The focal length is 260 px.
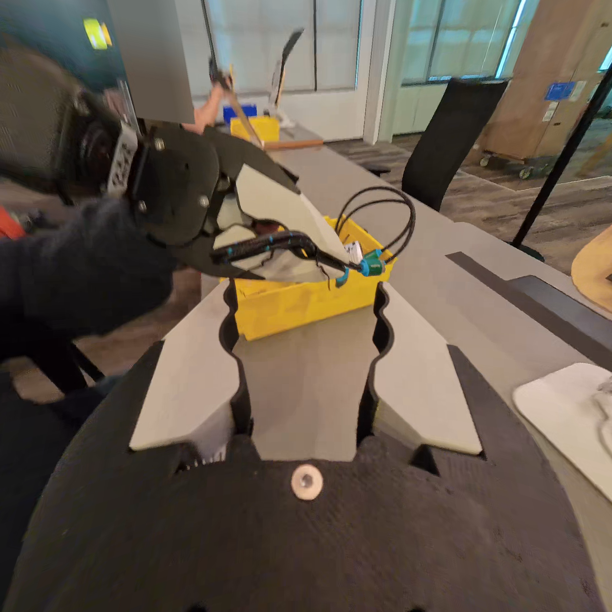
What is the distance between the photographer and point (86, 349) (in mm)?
1360

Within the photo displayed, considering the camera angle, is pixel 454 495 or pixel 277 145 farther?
pixel 277 145

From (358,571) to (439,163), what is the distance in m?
1.330

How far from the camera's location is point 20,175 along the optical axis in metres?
0.092

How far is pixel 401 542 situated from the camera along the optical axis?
0.139 feet

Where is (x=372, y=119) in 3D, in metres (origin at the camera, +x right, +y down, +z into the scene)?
(1.175, -3.295, 4.541)

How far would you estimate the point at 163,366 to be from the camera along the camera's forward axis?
0.260 ft

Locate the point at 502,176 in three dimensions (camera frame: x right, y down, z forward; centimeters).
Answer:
(238.4, -156.9, 310.9)

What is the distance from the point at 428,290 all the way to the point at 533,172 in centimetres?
381.3

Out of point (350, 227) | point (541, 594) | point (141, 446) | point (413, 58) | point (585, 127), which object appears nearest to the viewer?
point (541, 594)

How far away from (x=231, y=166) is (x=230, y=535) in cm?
18.1

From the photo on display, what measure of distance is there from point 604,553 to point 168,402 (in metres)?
0.407

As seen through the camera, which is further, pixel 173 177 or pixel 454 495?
pixel 173 177

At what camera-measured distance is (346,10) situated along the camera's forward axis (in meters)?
3.763

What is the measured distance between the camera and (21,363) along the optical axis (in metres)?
1.346

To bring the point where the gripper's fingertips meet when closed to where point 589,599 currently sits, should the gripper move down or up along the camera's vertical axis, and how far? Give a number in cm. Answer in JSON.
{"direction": "down", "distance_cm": 6.1}

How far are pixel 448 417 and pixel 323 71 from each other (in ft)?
18.315

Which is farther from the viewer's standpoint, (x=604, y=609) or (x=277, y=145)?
(x=277, y=145)

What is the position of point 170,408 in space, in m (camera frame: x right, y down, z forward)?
(-0.035, 0.027, 0.067)

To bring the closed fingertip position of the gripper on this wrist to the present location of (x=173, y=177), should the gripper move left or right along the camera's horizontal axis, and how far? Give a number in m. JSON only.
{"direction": "left", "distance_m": 0.086}

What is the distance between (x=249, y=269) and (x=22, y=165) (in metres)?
0.109

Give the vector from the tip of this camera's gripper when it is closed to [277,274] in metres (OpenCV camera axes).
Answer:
(-0.020, -0.007, 0.025)

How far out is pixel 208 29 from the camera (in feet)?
11.518

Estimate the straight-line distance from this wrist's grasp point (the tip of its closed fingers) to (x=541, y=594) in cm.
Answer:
13.3

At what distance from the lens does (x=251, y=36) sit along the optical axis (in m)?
3.672

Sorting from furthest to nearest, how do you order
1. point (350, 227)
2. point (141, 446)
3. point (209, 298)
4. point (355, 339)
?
1. point (350, 227)
2. point (355, 339)
3. point (209, 298)
4. point (141, 446)

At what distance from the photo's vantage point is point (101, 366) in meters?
1.276
